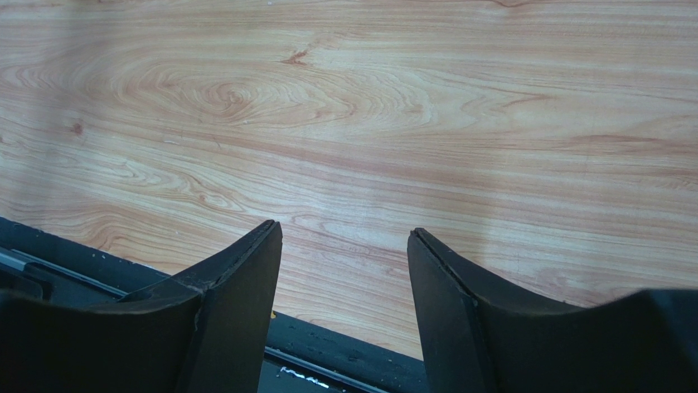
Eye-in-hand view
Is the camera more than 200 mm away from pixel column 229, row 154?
Yep

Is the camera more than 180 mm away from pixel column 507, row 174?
Yep

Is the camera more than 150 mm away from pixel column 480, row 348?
Nope

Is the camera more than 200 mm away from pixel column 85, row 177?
Yep

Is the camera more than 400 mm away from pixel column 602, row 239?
Nope

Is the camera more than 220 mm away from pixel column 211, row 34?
Yep

